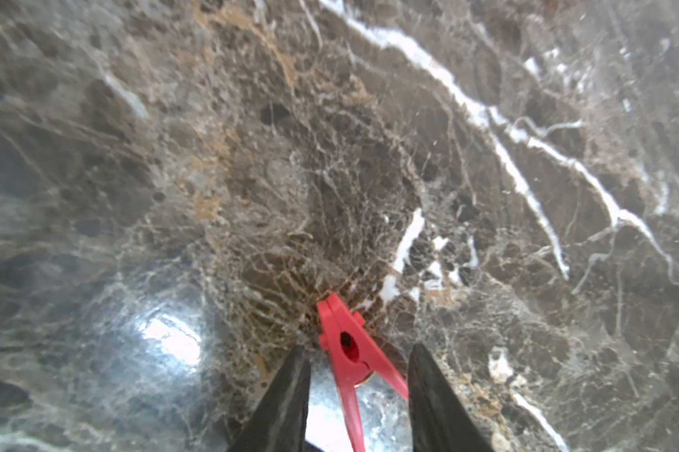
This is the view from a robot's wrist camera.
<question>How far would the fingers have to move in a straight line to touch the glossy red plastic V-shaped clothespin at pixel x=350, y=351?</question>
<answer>0.8 centimetres.</answer>
